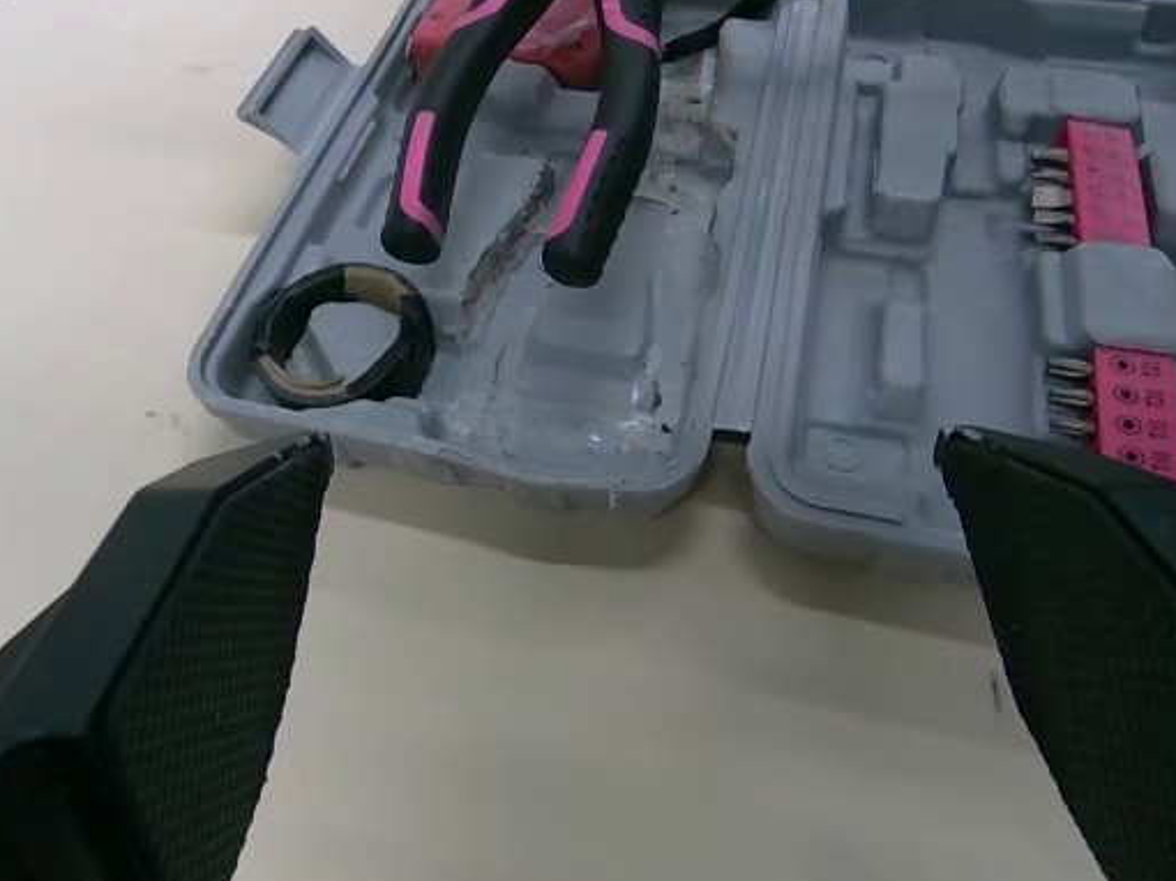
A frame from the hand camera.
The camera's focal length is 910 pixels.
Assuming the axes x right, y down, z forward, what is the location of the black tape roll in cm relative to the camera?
(-3.8, -0.5, 21.7)

